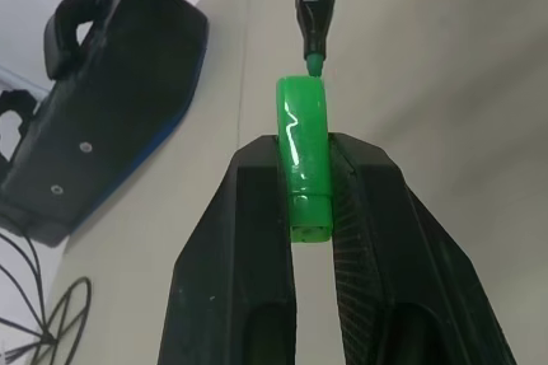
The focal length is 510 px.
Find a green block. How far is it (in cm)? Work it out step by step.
Location: (299, 93)
Edges: (299, 76), (309, 242)
Apparent size = sqrt((309 - 299)^2 + (242 - 76)^2) = 166 px
Actual size: about 3.4 cm
Depth = focal length * actual size / apparent size = 510 * 3.4 / 166 = 10.4 cm
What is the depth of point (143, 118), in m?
0.498
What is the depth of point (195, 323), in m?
0.060
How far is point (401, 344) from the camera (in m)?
0.061
